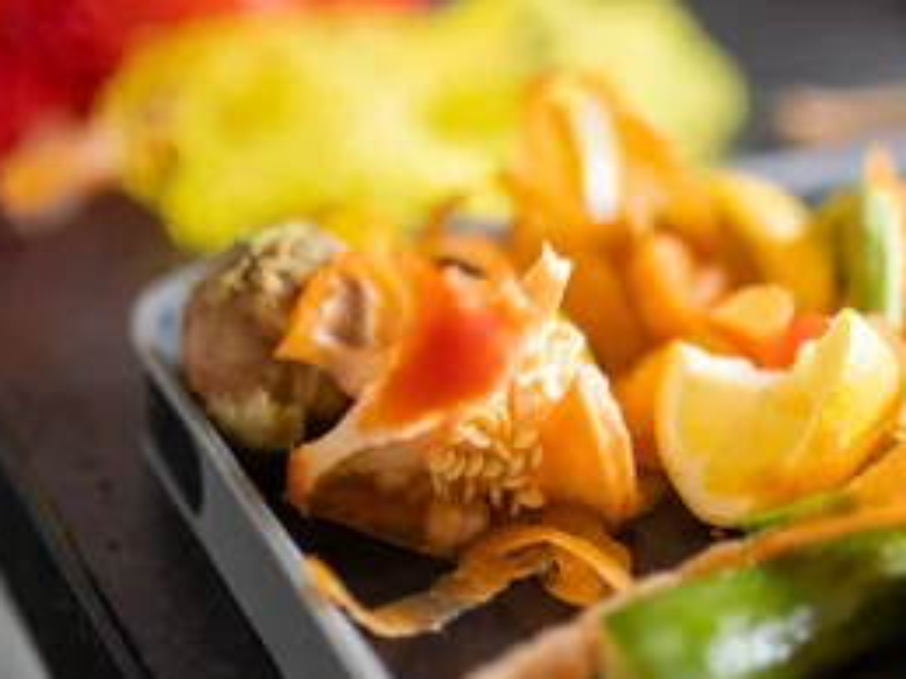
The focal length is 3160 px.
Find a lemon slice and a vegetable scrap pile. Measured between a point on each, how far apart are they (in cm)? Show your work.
Lemon slice: pixel (774, 421), depth ≈ 62.2 cm
Vegetable scrap pile: pixel (760, 414), depth ≈ 62.4 cm
Gap across the image ≈ 0.3 cm
Depth gap = 62.4 − 62.2 = 0.2 cm
Distance = √(gap across the image² + depth gap²) = √(0.3² + 0.2²) = 0.4 cm
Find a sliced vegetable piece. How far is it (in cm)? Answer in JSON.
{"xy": [774, 621], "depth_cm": 57.1}
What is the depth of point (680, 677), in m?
0.556
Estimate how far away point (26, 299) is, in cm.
78.7
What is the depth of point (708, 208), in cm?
69.5
